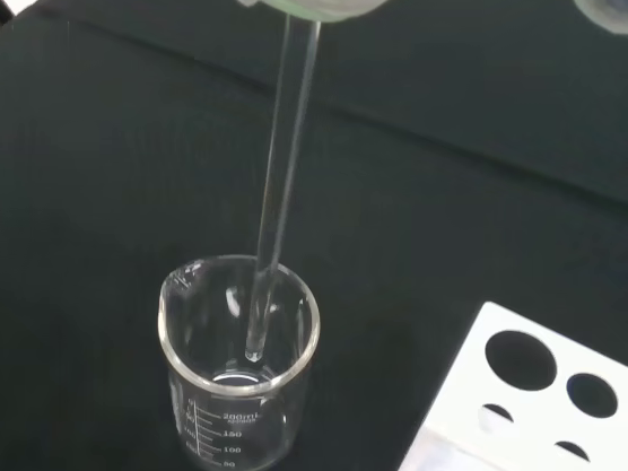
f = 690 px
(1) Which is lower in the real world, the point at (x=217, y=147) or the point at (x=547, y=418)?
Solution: The point at (x=217, y=147).
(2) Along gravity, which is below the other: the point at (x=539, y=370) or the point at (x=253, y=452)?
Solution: The point at (x=253, y=452).
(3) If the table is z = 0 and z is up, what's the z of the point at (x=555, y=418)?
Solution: 83 millimetres.
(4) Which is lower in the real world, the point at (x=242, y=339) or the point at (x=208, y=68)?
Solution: The point at (x=208, y=68).
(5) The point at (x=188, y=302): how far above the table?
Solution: 76 millimetres.
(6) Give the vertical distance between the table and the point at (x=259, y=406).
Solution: 77 millimetres.
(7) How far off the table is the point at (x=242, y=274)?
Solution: 87 millimetres.
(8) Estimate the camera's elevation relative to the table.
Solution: 344 millimetres.
